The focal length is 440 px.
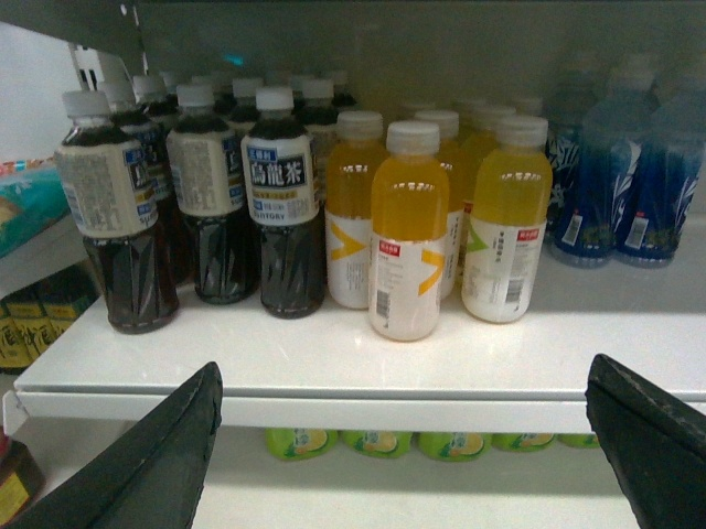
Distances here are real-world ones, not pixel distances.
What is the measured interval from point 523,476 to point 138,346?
19.18 inches

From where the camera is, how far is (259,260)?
16.32 inches

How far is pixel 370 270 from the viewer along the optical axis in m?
0.382

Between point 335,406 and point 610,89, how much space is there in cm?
44.0

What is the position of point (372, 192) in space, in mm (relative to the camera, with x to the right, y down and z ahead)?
(9, -68, 363)

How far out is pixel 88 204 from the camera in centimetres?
34.5

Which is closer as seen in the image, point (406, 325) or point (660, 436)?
point (660, 436)

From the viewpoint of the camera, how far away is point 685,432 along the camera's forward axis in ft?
0.232

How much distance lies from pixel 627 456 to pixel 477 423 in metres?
0.283

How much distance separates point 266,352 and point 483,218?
0.733 ft

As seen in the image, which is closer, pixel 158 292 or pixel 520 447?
pixel 158 292

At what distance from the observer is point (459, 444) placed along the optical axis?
0.566 meters

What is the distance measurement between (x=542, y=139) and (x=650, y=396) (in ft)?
1.042

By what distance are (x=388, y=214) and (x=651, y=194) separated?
1.137 ft

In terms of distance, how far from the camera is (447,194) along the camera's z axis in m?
0.347

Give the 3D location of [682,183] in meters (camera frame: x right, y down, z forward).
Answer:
(0.355, -0.102, 0.482)

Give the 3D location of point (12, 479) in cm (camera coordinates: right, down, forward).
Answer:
(-39.7, 23.4, 49.9)

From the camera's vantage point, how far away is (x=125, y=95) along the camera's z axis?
0.410m

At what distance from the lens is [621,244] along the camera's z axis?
0.532m

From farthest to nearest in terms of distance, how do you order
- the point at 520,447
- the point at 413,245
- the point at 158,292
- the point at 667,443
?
the point at 520,447
the point at 158,292
the point at 413,245
the point at 667,443

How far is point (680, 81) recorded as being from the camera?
468 mm

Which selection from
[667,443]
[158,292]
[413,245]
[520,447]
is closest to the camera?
[667,443]
